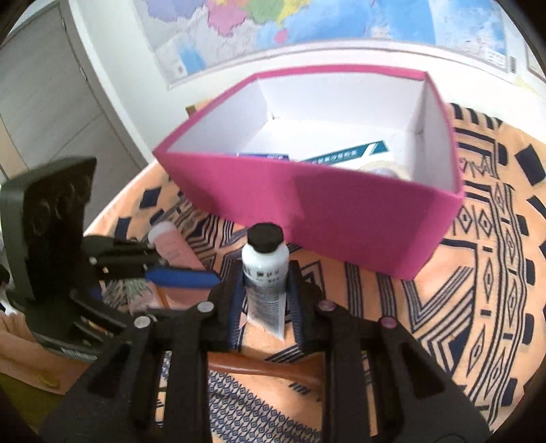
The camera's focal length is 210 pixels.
Query: is the camera less than 0.16 m away from point <192, 181>
Return a boolean.
Result: false
Query: Can you tell how much farther the camera is from point <231, 74> than from point <336, 318>? No need to be exact. Use a full sentence.
Result: Seen from the camera, point <231, 74> lies further off than point <336, 318> by about 0.36 m.
Query: Along the viewing direction, how far away is point <342, 264>? No need to be exact. Use a full sentence.
Result: The distance between the lens and point <342, 264> is 0.17 m.
Query: Please report the distance between the lens and point <209, 90>. No need to be exact. Use a full sentence.
Result: The depth of point <209, 90> is 0.52 m.
